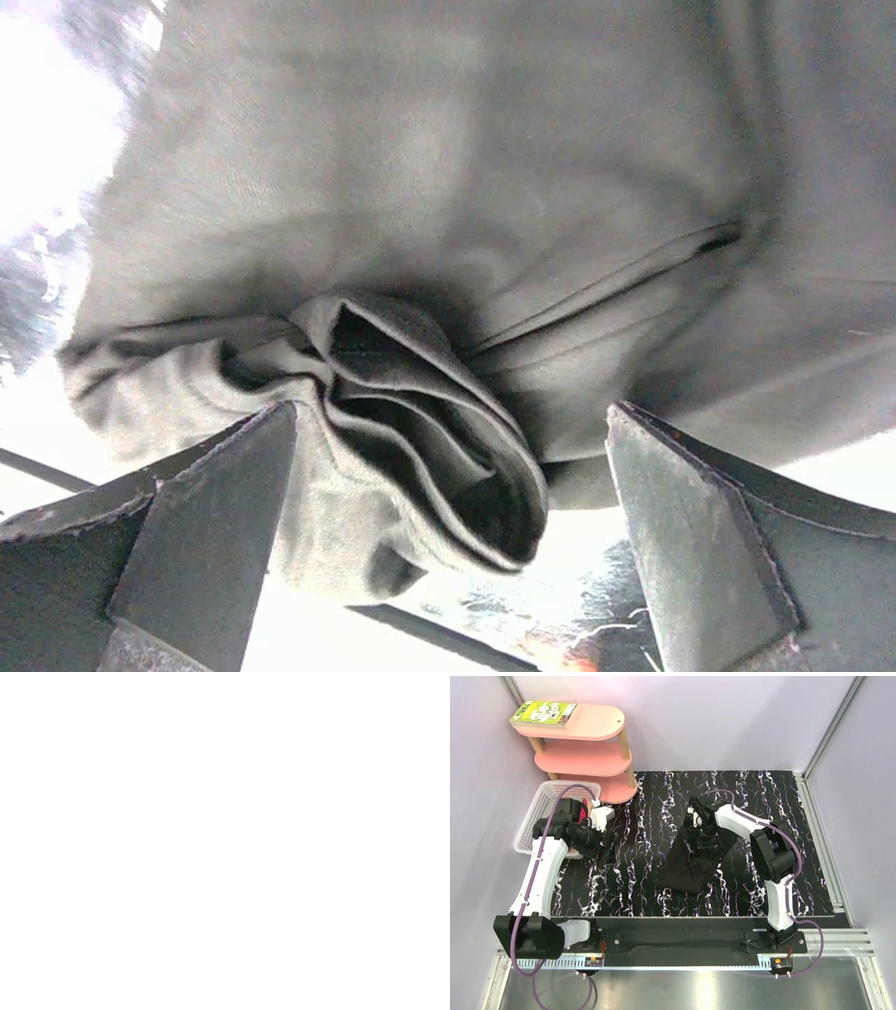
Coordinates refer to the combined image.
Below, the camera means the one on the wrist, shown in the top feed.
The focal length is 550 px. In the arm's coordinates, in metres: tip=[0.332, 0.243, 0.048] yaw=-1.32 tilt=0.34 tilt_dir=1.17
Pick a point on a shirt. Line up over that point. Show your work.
Shirt: at (421, 211)
Spot straight below the gripper: (452, 399)
Error right in the image ~ -0.015 m
Error up in the image ~ 0.044 m
Image right, in the arm's axes = (cos(yaw), sin(yaw)) = (cos(-1.32), sin(-1.32)) = (0.248, -0.969)
Image up, in the arm's axes = (-sin(yaw), cos(yaw)) = (0.969, 0.248)
Move = error right * image right + error up * image up = -0.015 * (0.248, -0.969) + 0.044 * (0.969, 0.248) = (0.039, 0.025) m
Target = tip + move = (0.332, 0.243) + (0.039, 0.025) = (0.371, 0.268) m
Length of the move = sqrt(0.039**2 + 0.025**2) = 0.046 m
Lined up before the move (within 0.02 m)? 0.046 >= 0.02, so no
